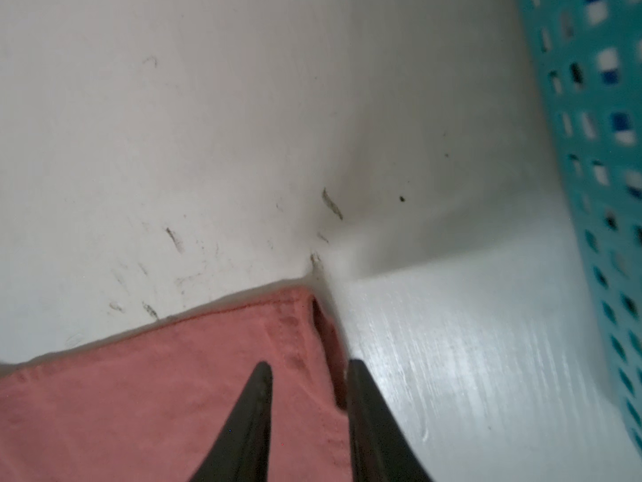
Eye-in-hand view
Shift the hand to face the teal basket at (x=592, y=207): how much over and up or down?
Right: 0.082 m, then up: 0.050 m.

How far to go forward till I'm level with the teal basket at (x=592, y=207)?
0.013 m.

